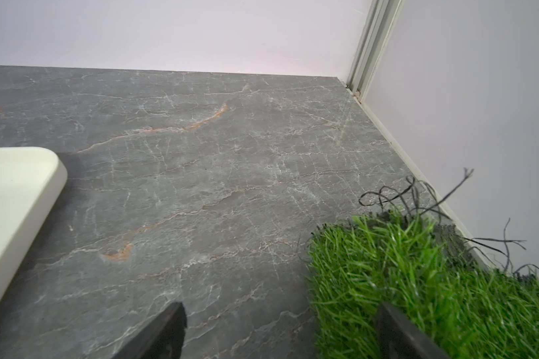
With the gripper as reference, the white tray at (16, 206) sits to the left.
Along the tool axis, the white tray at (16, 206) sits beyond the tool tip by 86 millimeters.
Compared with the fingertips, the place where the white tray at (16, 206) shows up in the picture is higher.
